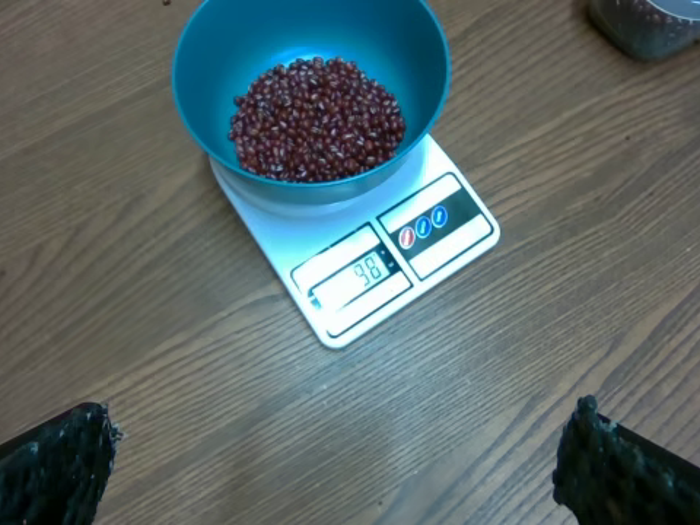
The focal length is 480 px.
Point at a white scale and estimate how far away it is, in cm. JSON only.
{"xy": [362, 253], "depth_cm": 33.3}
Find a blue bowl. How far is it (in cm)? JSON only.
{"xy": [245, 35], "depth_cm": 32.5}
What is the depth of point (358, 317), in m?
0.32
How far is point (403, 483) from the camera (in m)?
0.30
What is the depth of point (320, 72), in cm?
34.5
